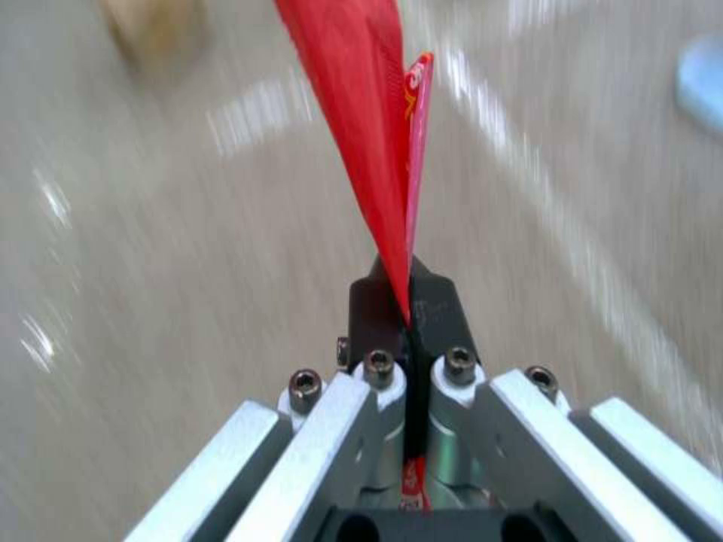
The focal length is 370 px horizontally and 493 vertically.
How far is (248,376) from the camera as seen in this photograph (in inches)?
14.00

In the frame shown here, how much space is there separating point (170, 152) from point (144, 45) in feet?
0.450

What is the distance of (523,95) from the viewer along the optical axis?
0.501 metres

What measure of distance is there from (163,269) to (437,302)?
389 millimetres

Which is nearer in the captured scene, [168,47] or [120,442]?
[120,442]

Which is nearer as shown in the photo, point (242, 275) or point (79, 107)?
point (242, 275)

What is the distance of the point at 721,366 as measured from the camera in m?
0.340

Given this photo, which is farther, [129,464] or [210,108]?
[210,108]

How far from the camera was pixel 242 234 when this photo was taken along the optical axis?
42.5 cm

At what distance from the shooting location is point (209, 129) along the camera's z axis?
500 mm

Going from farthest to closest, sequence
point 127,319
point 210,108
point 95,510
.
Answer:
point 210,108, point 127,319, point 95,510

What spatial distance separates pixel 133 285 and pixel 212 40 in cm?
34.2

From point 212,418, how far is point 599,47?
0.633 metres

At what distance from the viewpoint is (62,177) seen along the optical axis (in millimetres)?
475

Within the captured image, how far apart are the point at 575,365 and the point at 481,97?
294mm

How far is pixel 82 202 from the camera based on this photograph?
45.6cm

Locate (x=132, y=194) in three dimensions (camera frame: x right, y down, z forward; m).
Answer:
(-0.288, -0.071, 0.458)

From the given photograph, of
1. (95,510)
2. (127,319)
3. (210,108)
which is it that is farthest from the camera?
(210,108)

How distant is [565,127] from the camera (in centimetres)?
47.3

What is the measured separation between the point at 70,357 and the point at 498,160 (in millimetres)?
505

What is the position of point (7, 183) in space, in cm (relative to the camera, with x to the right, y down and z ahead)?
(-46.0, -8.5, 47.5)

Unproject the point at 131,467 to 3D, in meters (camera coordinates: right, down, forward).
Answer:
(-0.207, 0.133, 0.326)

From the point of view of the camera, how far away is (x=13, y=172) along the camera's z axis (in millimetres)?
483
